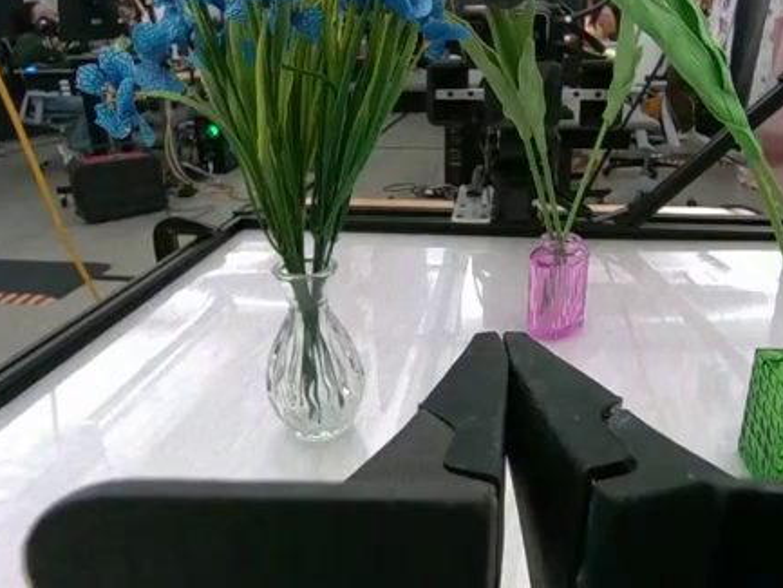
**Which side of the frame should the arm head for if it wants to touch the pink vase: right or left?**
Right

**If the pink vase must leave the photo by the nearest side, which way does it travel, left or right?**
Right

